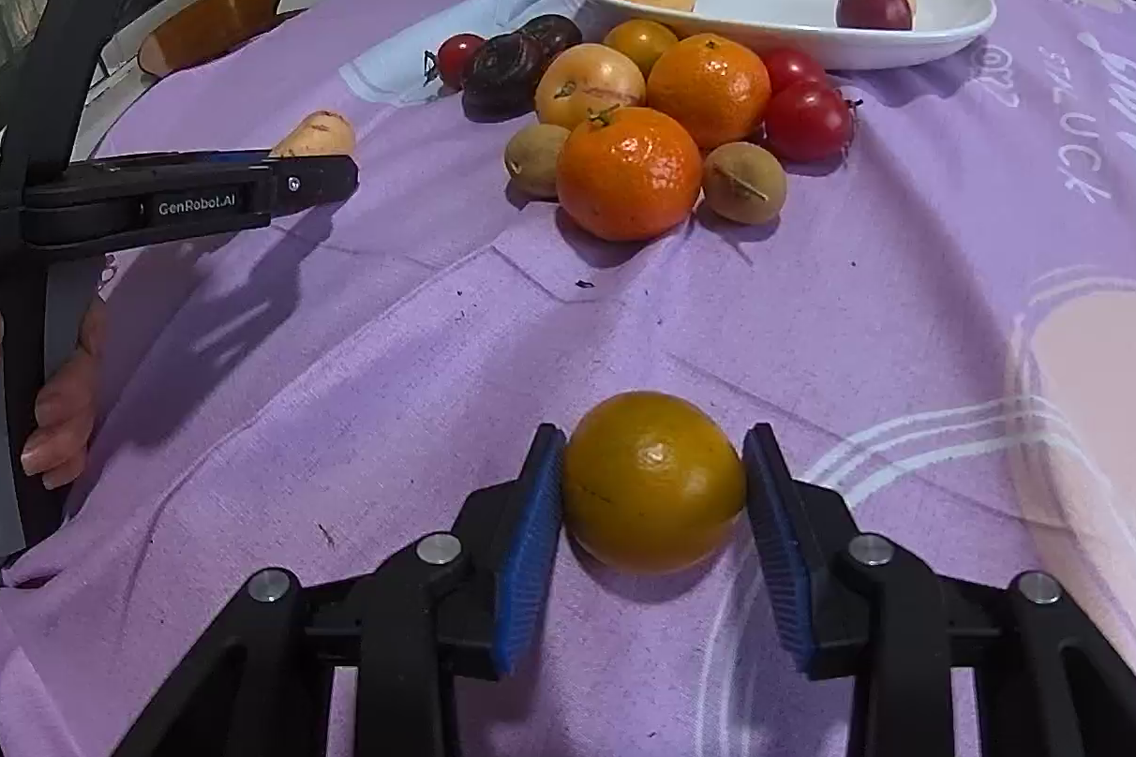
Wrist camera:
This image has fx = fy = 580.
> Under the convention that brightness falls off with distance from the lens in a depth image, which object shows up more dimly, the large orange @ x=626, y=170 or the orange fruit @ x=652, y=479?
The large orange
> Suppose a depth-based mist overlay is applied to the picture. Which of the large orange @ x=626, y=170 or the orange fruit @ x=652, y=479 would be hidden less by the mist?
The orange fruit
